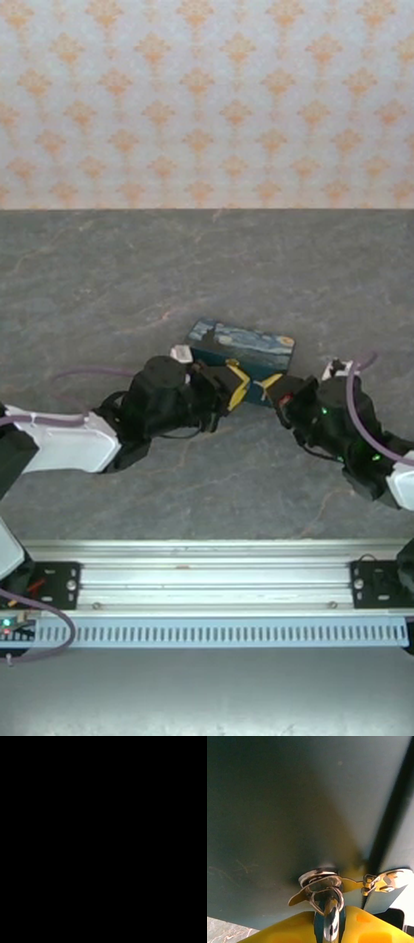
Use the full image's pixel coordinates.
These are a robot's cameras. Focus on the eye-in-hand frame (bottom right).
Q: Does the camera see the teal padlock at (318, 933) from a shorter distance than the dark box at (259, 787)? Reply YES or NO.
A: NO
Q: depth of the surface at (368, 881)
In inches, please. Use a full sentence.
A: The surface at (368, 881) sits 3.8in from the camera.
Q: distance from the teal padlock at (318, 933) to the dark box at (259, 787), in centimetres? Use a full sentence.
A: The straight-line distance between the teal padlock at (318, 933) and the dark box at (259, 787) is 4.8cm.
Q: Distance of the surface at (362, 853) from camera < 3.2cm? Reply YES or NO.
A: NO
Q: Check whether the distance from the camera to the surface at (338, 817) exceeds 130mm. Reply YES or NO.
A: NO
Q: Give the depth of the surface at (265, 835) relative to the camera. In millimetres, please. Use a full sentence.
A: The distance from the camera to the surface at (265, 835) is 65mm.
